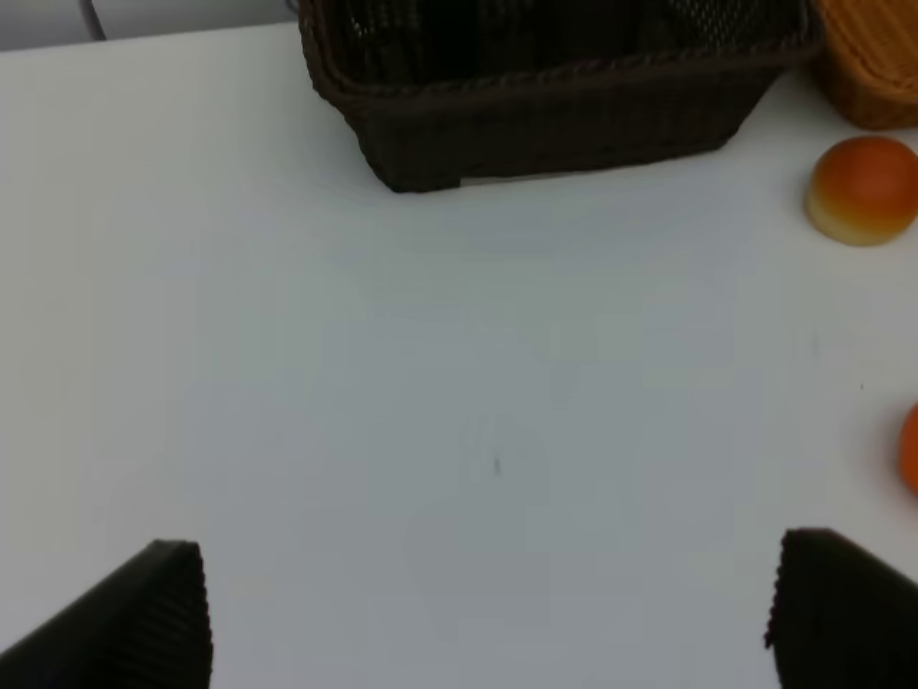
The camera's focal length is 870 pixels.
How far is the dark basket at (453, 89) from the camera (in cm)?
50.4
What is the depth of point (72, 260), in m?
0.523
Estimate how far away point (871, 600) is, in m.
0.097
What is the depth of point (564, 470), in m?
0.457
